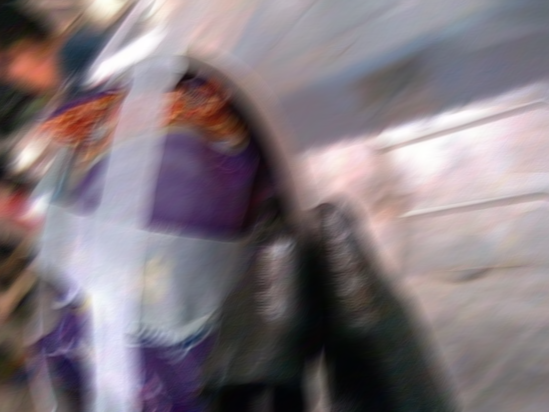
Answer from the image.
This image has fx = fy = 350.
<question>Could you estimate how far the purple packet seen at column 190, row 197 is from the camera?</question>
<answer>105 mm</answer>
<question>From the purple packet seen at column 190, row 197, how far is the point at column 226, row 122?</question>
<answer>28 mm</answer>
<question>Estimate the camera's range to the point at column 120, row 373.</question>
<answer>103 mm</answer>
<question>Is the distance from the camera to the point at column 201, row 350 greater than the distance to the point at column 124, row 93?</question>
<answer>no</answer>
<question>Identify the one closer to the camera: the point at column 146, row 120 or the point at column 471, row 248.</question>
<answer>the point at column 146, row 120</answer>
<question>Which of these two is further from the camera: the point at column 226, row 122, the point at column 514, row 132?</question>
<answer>the point at column 514, row 132</answer>
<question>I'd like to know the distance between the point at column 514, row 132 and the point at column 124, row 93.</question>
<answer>985 mm</answer>
